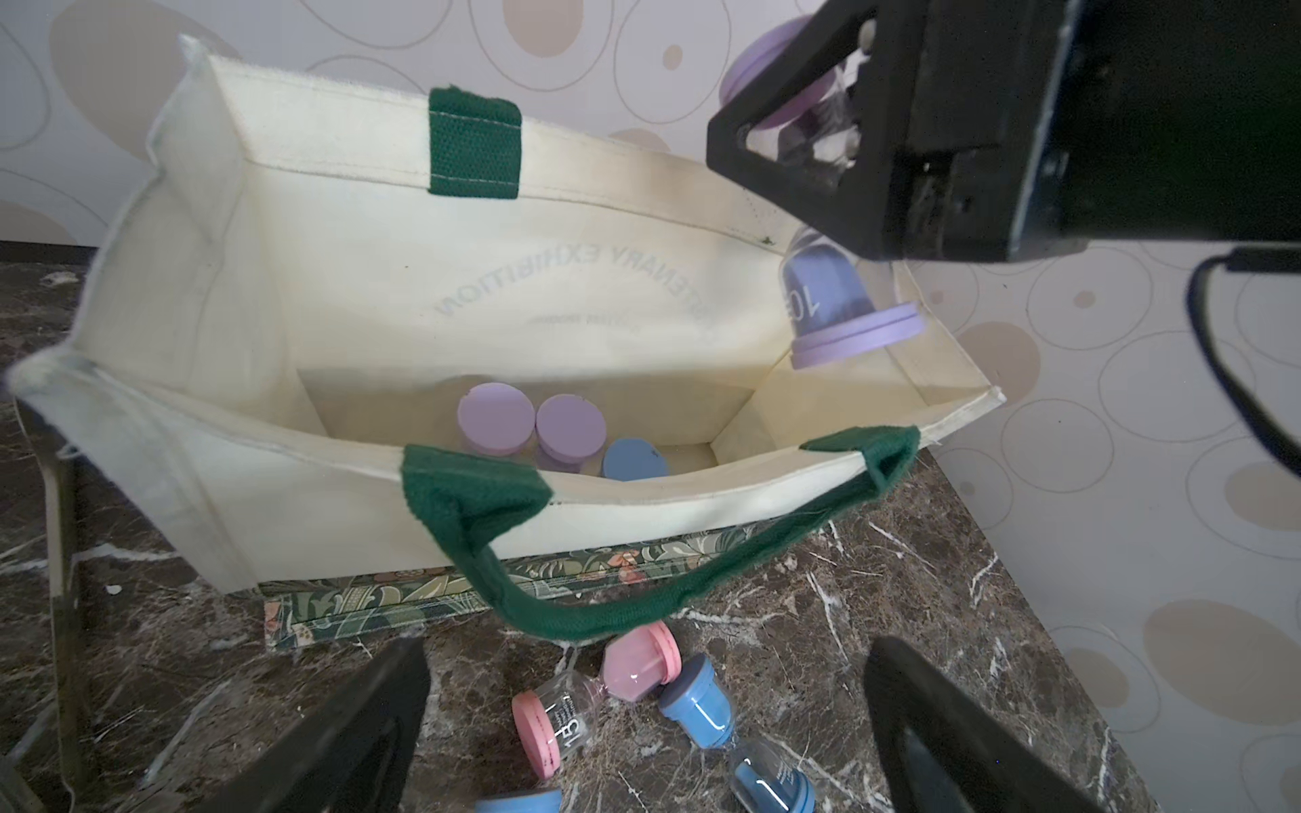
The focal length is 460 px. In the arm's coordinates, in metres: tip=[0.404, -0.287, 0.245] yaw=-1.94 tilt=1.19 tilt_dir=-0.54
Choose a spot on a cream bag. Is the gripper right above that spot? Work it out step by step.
Cream bag: pixel (305, 300)
Where the gripper would land: (484, 749)
Offset right in the image ≈ -0.132 m
Offset up in the image ≈ 0.146 m
Image right, in the arm's axes = (cos(yaw), sin(yaw)) = (cos(-1.94), sin(-1.94)) = (-0.361, -0.933)
Image up, in the arm's axes = (-sin(yaw), cos(yaw)) = (0.933, -0.361)
Move = offset right × image right + offset up × image up = -0.132 × (-0.361, -0.933) + 0.146 × (0.933, -0.361) = (0.184, 0.070) m
Goal = tip + move = (0.404, -0.287) + (0.184, 0.070) = (0.588, -0.217) m
Length of the move = √(0.184² + 0.070²) = 0.197 m
Lined up (within 0.02 m)? 0.197 ≥ 0.02, so no
